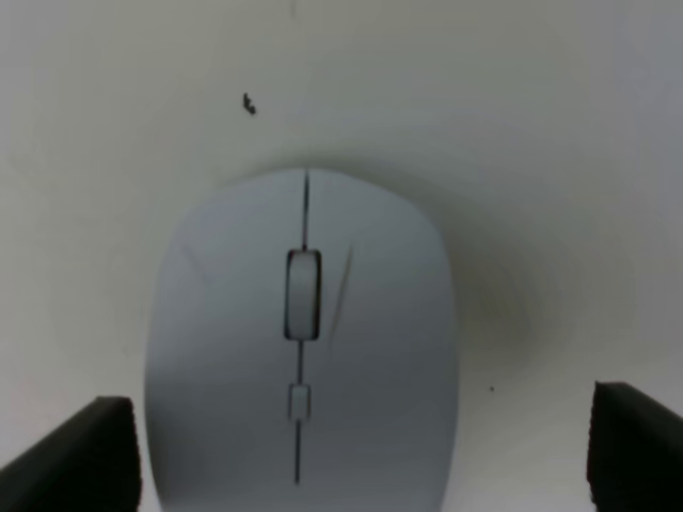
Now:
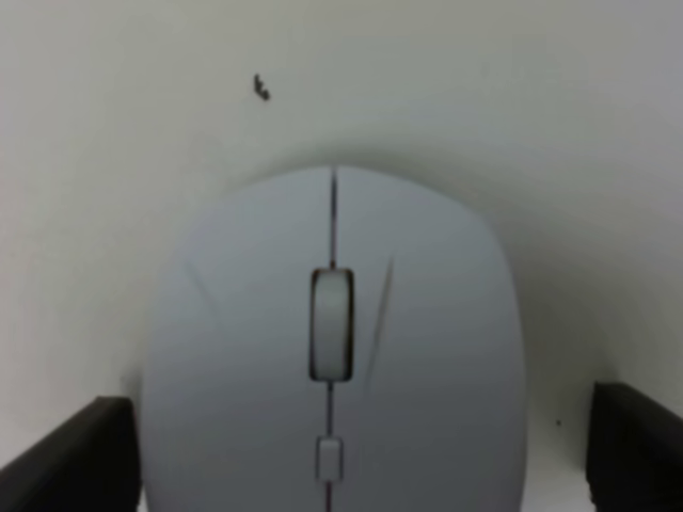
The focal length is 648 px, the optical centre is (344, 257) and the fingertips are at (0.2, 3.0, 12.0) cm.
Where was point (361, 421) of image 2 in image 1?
[325, 370]
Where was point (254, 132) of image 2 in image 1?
[242, 141]
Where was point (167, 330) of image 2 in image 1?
[168, 297]
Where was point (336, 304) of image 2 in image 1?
[307, 278]
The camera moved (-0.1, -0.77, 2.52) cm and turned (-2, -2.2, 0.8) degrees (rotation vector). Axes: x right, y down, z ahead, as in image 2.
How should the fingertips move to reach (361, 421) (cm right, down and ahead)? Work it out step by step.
In image 1: (325, 370)
Lens distortion: small
Without the rotation = (325, 370) rotated by (2, 2.2, -0.8) degrees = (351, 347)
Parallax in y = 347 - 421 = -74 px
Pixels from centre = 347 - 257 = 90 px
Depth = (focal length * move down - pixels from centre * move ahead) / parallax = (648 * (-0.77) - 90 * 2.52) / (-74) = (-498.96 - 226.8) / (-74) = -725.76 / (-74) = 9.8 cm
Right of the camera = (x - centre x) * depth / focal length = (361 - 344) * 9.8 / 648 = 0.3 cm
Down from the camera = (y - centre y) * depth / focal length = (421 - 257) * 9.8 / 648 = 2.5 cm
From the fingertips = (right, down, depth) - fingertips = (0.3, 2.5, 9.8) - (0.2, 3.0, 12.0) = (0.1, -0.5, -2.2) cm
Between the fingers? maybe
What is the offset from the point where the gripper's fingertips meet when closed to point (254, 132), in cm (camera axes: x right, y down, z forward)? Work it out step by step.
In image 1: (242, 141)
Lens distortion: small
Without the rotation = (242, 141) rotated by (2, 2.2, -0.8) degrees = (265, 119)
Parallax in y = 119 - 132 = -13 px
Pixels from centre = 119 - 257 = -138 px
Depth = (focal length * move down - pixels from centre * move ahead) / parallax = (648 * (-0.77) - (-138) * 2.52) / (-13) = (-498.96 - (-347.76)) / (-13) = -151.2 / (-13) = 11.6 cm
Right of the camera = (x - centre x) * depth / focal length = (254 - 344) * 11.6 / 648 = -1.6 cm
Down from the camera = (y - centre y) * depth / focal length = (132 - 257) * 11.6 / 648 = -2.2 cm
From the fingertips = (right, down, depth) - fingertips = (-1.6, -2.2, 11.6) - (0.2, 3.0, 12.0) = (-1.8, -5.2, -0.4) cm
Between the fingers? no
